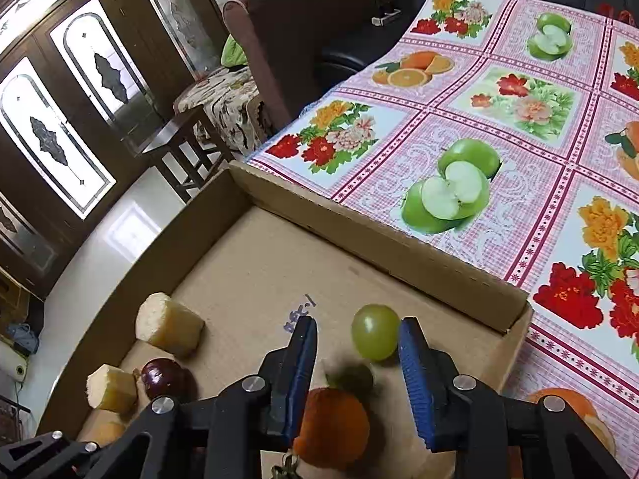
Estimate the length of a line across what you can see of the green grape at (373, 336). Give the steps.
Actual size ≈ 2.6 cm
Endpoints: (370, 362), (378, 303)
Size in the image = sqrt((378 - 370)^2 + (362 - 303)^2) = 60 px
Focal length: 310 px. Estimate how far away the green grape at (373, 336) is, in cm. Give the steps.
Depth = focal length * actual size / size in the image = 310 * 2.6 / 60 = 13.4 cm
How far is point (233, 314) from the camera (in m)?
0.170
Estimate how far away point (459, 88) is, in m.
0.244
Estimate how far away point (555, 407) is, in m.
0.062
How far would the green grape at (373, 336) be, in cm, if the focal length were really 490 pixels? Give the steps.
Depth = focal length * actual size / size in the image = 490 * 2.6 / 60 = 21.2 cm
